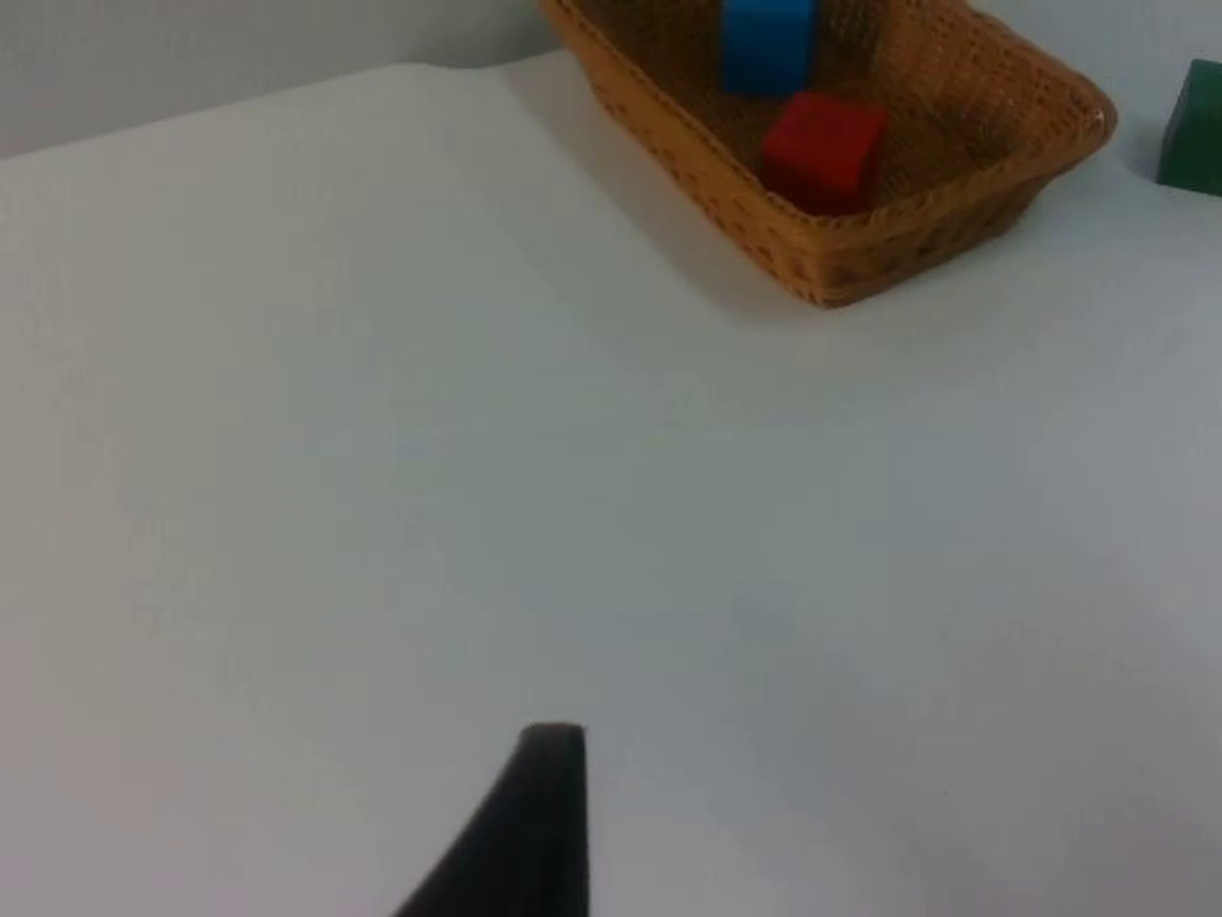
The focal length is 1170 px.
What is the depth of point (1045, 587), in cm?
47.4
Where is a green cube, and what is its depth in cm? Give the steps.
Location: (1190, 163)
Endpoints: (1190, 69), (1190, 188)
Size in the image = 188 - 69 = 119 px
Actual size ~ 6.1 cm
Depth = focal length * actual size / size in the image = 1170 * 6.1 / 119 = 60.0 cm
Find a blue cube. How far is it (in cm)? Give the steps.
Location: (766, 33)
Endpoints: (722, 47), (814, 47)
Size in the image = 814 - 722 = 92 px
Actual size ~ 5.1 cm
Depth = focal length * actual size / size in the image = 1170 * 5.1 / 92 = 64.9 cm
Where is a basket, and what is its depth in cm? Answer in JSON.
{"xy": [990, 119], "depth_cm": 62.9}
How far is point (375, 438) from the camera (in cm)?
53.1
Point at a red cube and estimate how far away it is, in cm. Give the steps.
Location: (825, 142)
Endpoints: (763, 143), (877, 166)
Size in the image = sqrt((877 - 763)**2 + (166 - 143)**2) = 116 px
Actual size ~ 5.8 cm
Depth = focal length * actual size / size in the image = 1170 * 5.8 / 116 = 58.5 cm
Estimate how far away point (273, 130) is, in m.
0.69
